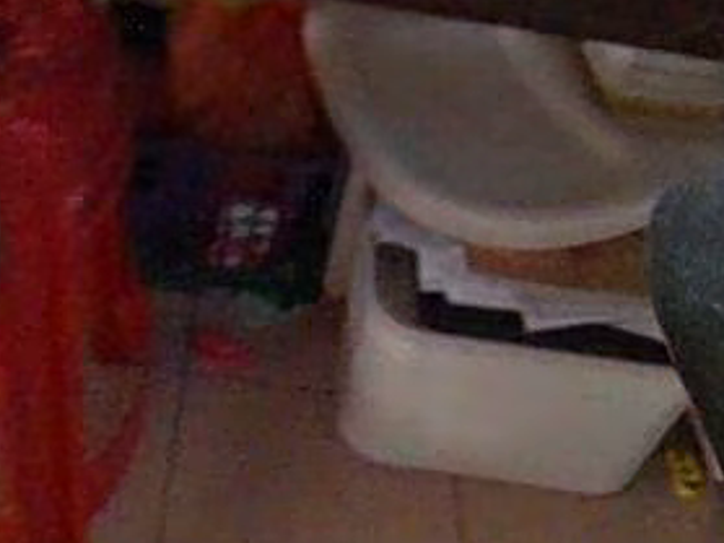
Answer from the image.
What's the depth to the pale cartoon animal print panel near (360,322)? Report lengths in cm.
No pale cartoon animal print panel in view.
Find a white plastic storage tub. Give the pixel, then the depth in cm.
(509,367), 96.7 cm
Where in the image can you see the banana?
Not in view.
